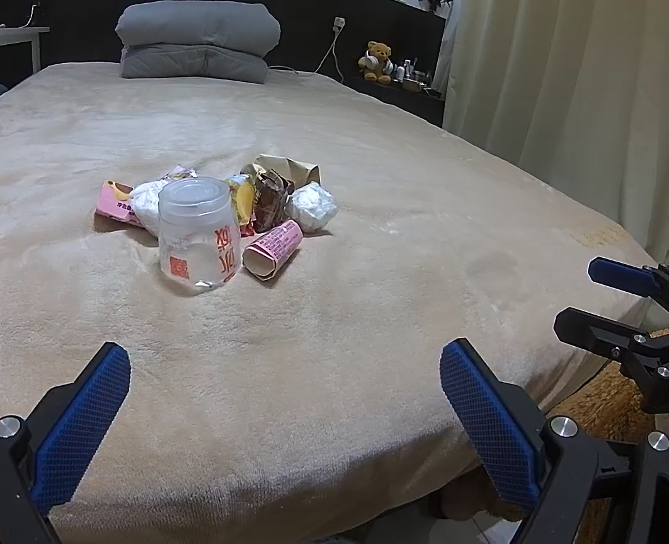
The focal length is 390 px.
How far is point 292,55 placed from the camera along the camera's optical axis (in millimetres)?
1887

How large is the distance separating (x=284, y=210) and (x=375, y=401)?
225mm

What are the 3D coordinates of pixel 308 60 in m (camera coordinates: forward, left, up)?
(1.940, 0.122, 1.174)

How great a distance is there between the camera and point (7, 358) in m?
0.187

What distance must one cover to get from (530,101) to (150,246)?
1.885 meters

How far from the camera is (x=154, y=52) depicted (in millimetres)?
1235

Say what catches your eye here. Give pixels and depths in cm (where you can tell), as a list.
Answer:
- pink wrapper (116,203): 33.9 cm
- beige bed (34,260): 25.1 cm
- clear plastic cup (198,240)
- brown paper bag (286,172)
- crumpled white tissue (312,207): 39.3 cm
- yellow snack packet (242,197)

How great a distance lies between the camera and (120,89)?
3.027ft

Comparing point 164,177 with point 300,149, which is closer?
point 164,177

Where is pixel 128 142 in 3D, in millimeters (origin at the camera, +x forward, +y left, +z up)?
(556, 341, 213)

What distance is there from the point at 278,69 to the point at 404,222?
176.6cm

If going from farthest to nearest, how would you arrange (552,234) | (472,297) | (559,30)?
1. (559,30)
2. (552,234)
3. (472,297)

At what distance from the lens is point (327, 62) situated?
1.997 meters

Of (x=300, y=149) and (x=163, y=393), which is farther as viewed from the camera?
(x=300, y=149)

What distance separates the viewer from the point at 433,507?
0.591 meters

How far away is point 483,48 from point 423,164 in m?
1.536

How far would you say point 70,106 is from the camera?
2.381 feet

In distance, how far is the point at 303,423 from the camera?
9.90 inches
